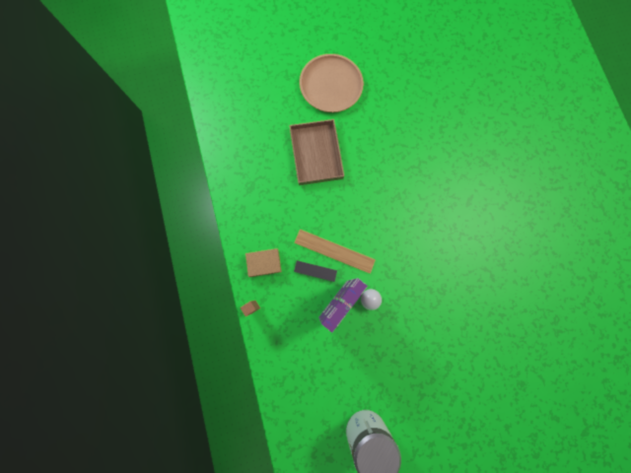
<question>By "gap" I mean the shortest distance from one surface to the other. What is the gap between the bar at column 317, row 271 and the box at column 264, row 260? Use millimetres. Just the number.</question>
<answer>25</answer>
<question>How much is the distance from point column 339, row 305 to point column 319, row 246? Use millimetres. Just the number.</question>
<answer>181</answer>
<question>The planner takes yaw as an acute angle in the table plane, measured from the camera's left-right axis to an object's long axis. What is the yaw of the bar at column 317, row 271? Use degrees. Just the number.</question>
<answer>14</answer>
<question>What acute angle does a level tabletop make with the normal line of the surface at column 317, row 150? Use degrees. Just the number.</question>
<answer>90</answer>
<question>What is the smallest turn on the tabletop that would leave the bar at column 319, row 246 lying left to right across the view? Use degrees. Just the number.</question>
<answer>22</answer>
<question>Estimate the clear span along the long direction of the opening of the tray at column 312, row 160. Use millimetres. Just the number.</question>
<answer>124</answer>
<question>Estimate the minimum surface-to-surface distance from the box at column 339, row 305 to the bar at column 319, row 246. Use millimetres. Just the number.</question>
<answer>31</answer>
